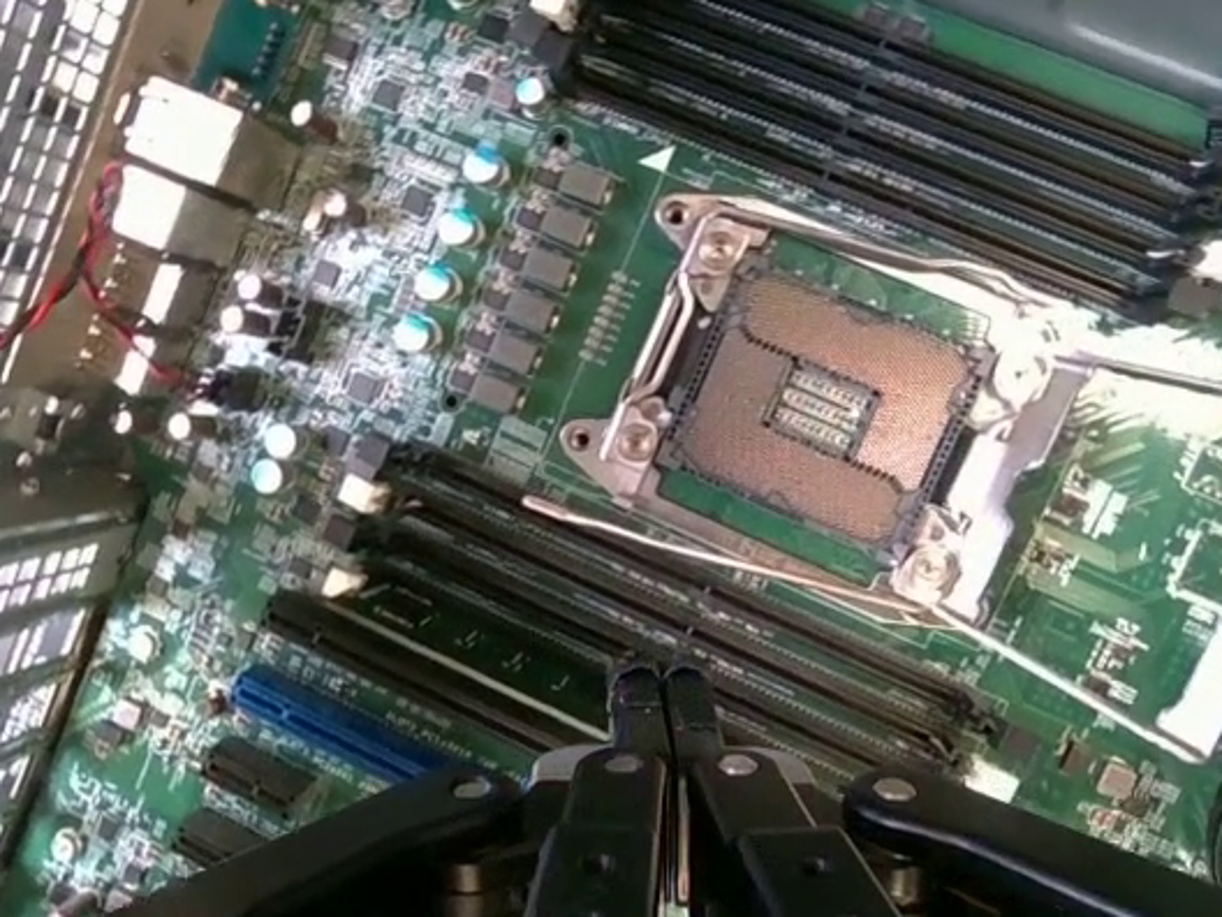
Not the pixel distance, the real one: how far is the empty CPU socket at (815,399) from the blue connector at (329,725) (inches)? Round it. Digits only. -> 5
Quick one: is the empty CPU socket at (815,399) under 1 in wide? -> no
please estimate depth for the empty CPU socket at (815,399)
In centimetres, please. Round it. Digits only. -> 20
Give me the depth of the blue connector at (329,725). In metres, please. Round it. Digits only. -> 0.21
